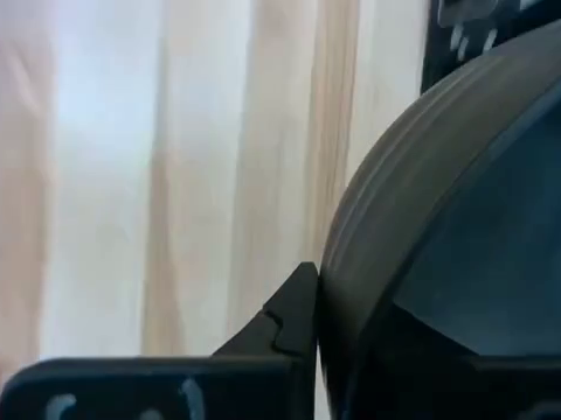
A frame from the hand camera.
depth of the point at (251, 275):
8.9 inches
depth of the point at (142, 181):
7.4 inches
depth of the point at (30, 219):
6.5 inches
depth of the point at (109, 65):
6.9 inches
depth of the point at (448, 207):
2.4 inches
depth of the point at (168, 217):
7.7 inches
